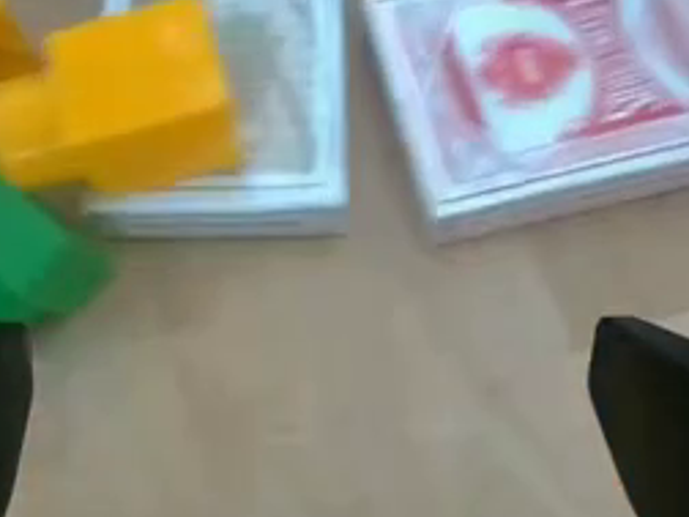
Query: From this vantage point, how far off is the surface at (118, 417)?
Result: Roughly 21.3 centimeters.
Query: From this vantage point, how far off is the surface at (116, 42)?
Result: Roughly 19.2 centimeters.
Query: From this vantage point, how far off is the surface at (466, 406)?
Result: Roughly 21.4 centimeters.
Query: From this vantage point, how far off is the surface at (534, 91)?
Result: Roughly 22.1 centimeters.
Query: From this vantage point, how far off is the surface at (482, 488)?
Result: Roughly 20.8 centimeters.
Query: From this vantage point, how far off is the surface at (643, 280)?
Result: Roughly 22.4 centimeters.
